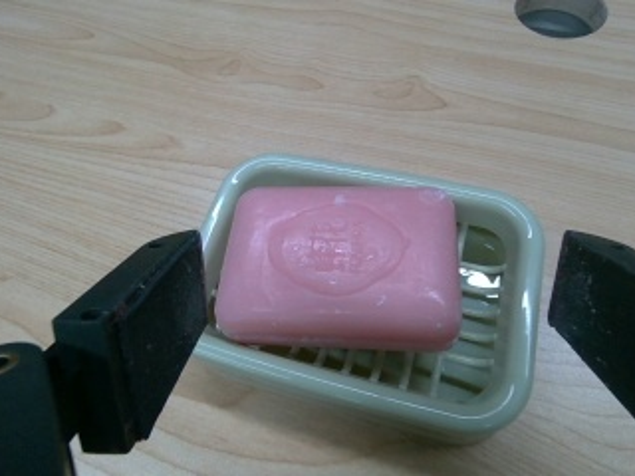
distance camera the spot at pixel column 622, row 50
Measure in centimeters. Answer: 21.9 cm.
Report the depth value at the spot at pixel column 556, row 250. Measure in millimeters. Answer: 174 mm.
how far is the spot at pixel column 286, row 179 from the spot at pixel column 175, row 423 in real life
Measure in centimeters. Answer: 10.2 cm.
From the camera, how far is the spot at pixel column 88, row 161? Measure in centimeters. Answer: 23.4 cm.
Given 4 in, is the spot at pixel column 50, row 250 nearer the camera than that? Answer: Nope.
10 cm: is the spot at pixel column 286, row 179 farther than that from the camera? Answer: Yep.
